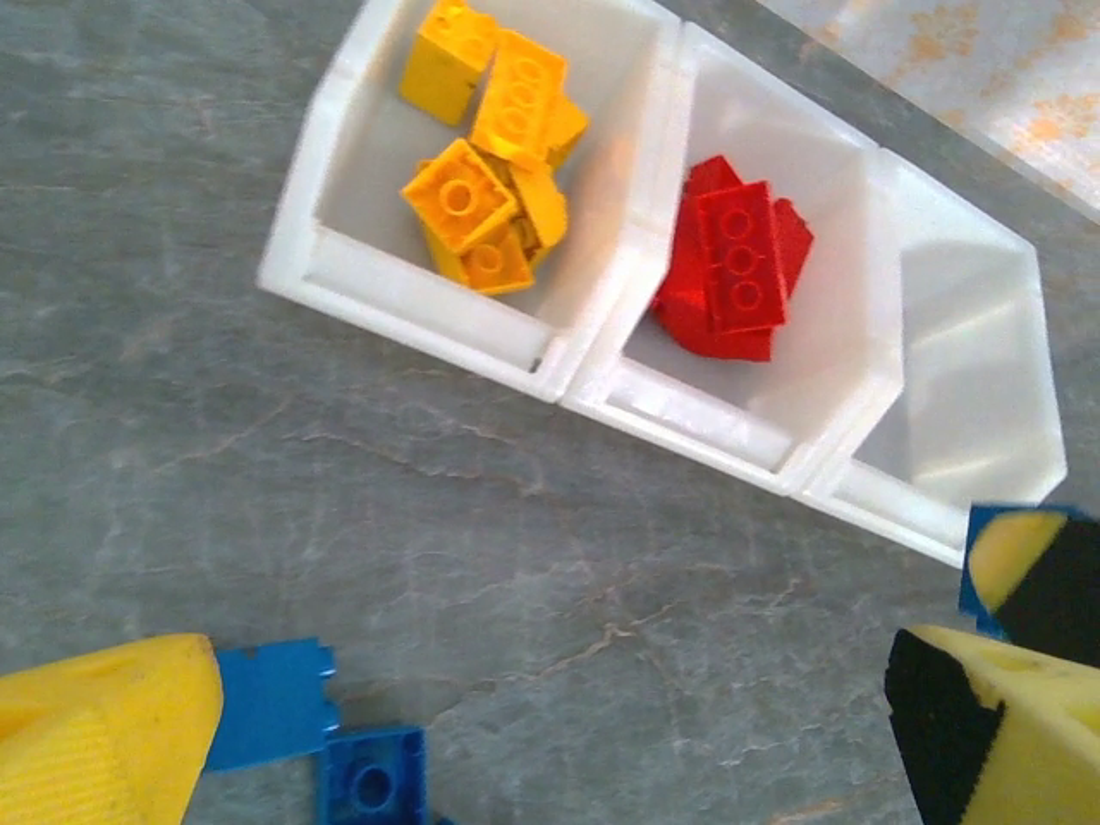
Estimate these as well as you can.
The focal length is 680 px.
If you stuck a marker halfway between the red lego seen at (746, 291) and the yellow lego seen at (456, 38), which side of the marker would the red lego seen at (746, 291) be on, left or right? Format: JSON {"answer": "right"}
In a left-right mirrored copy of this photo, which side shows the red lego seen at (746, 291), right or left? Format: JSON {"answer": "left"}
